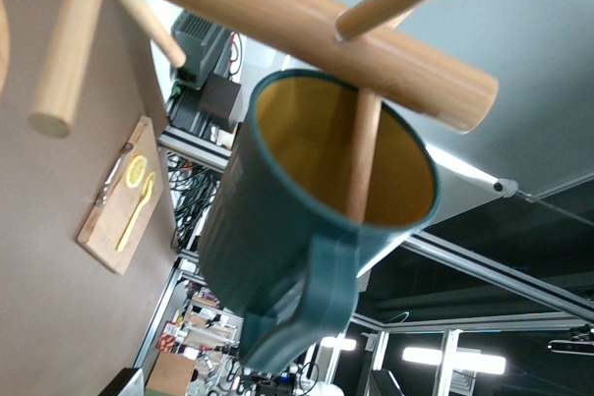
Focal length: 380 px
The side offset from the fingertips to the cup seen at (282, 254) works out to 1.0 cm right.
